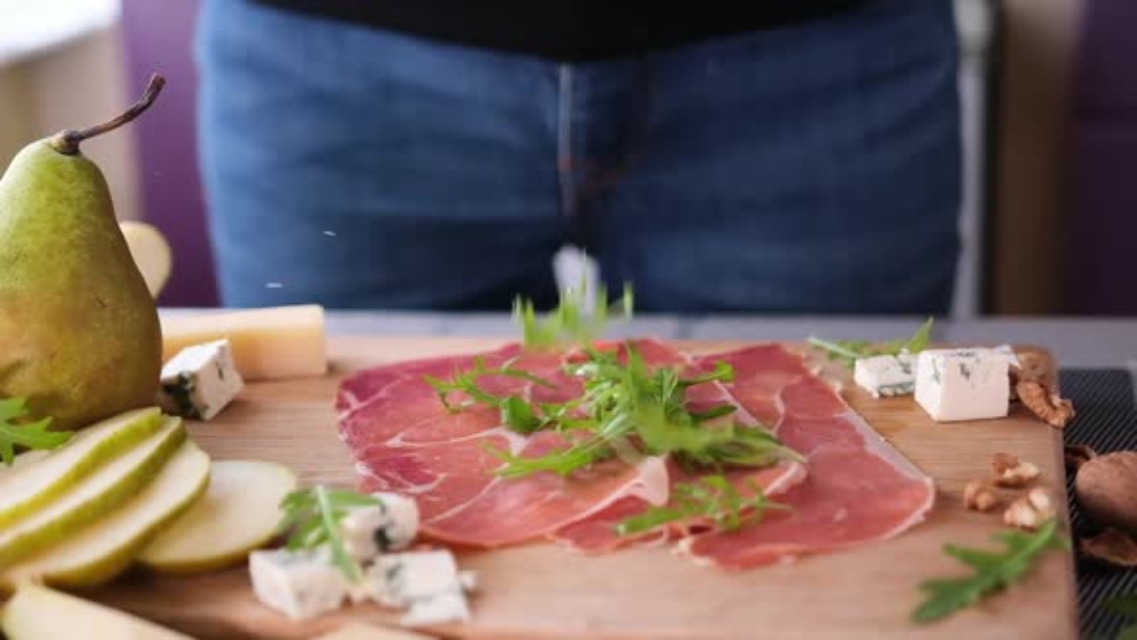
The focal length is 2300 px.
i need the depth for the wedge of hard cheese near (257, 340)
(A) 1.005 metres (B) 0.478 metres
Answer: (A) 1.005 metres
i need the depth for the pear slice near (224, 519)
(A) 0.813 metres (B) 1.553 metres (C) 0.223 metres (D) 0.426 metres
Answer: (A) 0.813 metres
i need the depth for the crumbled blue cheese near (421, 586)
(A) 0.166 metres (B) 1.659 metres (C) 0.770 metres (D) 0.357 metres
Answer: (C) 0.770 metres
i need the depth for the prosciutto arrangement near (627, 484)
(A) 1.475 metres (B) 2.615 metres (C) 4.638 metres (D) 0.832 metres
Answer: (D) 0.832 metres
